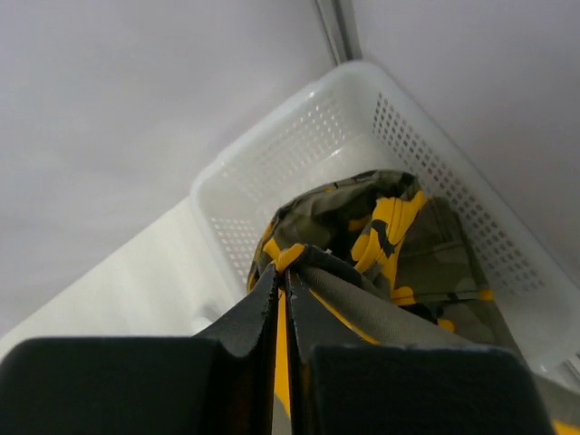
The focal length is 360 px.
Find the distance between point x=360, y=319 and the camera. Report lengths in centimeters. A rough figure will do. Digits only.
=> 14
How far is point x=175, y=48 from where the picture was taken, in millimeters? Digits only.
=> 330
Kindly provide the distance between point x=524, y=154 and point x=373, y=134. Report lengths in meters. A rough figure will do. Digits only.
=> 0.22
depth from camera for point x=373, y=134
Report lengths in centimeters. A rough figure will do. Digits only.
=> 45
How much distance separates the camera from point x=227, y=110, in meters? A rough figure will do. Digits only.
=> 0.43
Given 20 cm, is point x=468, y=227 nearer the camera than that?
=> No
